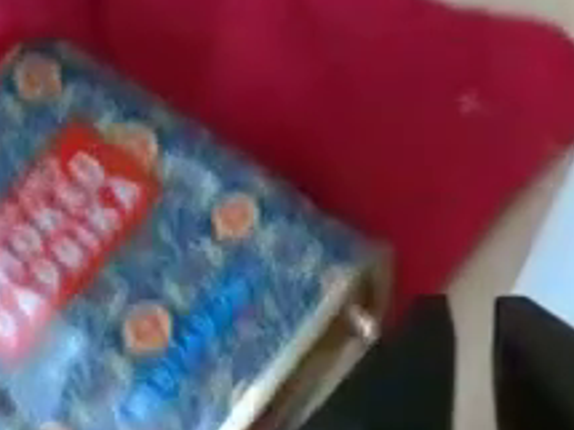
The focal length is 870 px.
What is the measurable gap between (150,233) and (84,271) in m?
0.012

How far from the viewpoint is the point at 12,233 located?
0.481 feet

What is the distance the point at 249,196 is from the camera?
0.472ft

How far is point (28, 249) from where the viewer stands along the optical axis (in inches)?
5.72

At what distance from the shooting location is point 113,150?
0.493 feet

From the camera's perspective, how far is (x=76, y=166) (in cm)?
15.0

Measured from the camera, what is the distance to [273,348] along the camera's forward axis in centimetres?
13.3

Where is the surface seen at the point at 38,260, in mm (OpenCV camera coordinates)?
(-40, 7, 144)

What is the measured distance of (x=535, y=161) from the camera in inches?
6.93

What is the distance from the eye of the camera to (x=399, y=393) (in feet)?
0.248

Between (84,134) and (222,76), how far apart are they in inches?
2.10

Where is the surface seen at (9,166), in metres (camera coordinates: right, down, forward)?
(-0.046, -0.008, 0.151)

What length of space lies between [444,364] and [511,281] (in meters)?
0.099

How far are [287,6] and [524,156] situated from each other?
0.068m

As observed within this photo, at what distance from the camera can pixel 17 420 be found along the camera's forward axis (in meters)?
0.135

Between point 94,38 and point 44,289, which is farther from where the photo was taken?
point 94,38

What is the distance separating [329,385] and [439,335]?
60mm

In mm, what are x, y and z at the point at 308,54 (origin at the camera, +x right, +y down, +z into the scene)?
(5, -37, 197)
